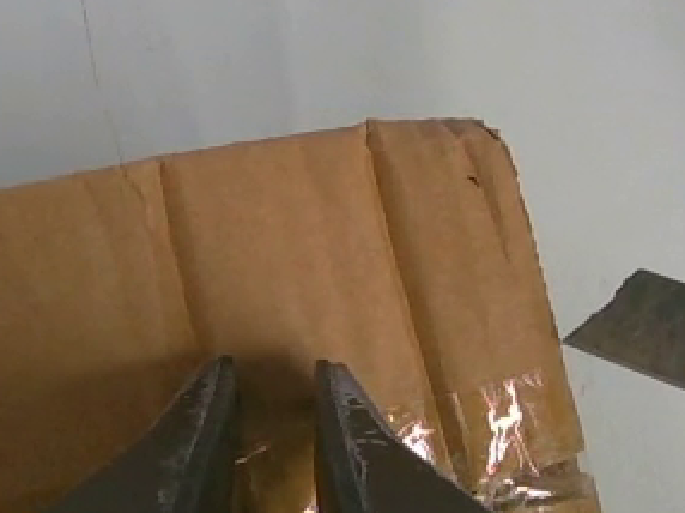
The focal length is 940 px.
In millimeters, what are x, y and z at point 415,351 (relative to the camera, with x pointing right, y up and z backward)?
(10, -15, -147)

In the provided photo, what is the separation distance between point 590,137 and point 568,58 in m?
0.035

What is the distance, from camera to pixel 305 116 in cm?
36.9

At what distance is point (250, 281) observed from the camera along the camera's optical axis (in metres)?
0.141

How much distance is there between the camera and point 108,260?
13.6cm

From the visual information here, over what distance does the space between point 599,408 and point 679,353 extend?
0.254 m

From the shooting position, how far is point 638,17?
1.392 feet

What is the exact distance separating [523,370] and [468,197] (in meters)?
0.028

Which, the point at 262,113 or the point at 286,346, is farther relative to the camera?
the point at 262,113

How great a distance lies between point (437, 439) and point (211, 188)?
5.0 cm

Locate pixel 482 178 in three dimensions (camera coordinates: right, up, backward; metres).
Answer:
(0.022, 0.012, -0.155)

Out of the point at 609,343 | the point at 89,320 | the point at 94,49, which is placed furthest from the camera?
the point at 94,49

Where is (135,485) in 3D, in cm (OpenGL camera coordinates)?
(-2.1, -2.3, -9.6)

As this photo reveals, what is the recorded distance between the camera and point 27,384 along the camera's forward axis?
13.0 centimetres

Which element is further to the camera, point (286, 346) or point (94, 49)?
point (94, 49)

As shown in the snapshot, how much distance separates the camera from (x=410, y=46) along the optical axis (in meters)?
0.386

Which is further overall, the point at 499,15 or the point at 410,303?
the point at 499,15

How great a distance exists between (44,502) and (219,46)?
0.258 metres

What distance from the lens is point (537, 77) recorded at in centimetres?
40.4

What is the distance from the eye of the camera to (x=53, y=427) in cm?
13.0

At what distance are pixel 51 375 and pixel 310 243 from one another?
0.042 m

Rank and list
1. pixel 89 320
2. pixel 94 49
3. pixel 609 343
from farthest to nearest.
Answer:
pixel 94 49
pixel 609 343
pixel 89 320

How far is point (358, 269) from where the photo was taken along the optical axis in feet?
0.480
